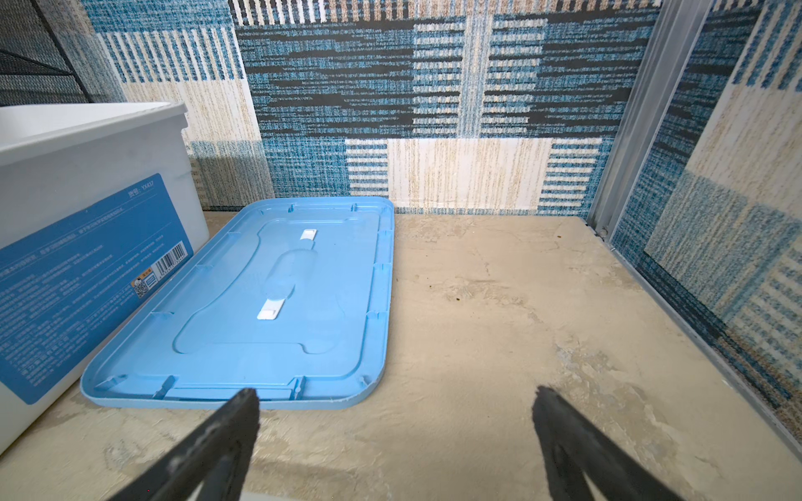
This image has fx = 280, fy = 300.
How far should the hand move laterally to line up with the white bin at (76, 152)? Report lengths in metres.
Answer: left 0.245m
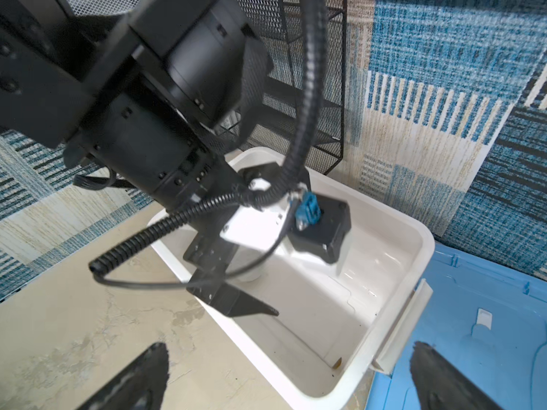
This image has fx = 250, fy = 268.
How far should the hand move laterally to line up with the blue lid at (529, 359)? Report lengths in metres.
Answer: right 0.338m
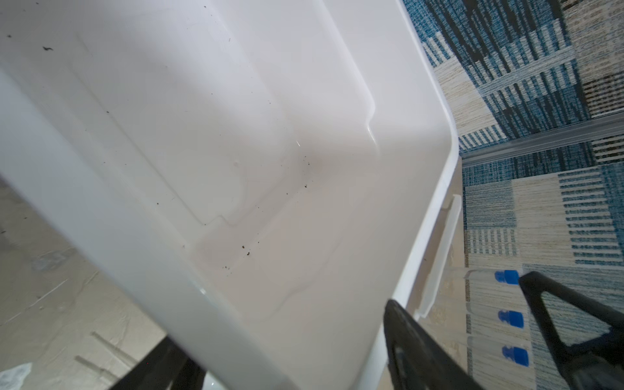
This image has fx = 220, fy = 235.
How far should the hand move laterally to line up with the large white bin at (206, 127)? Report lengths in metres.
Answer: left 0.096m
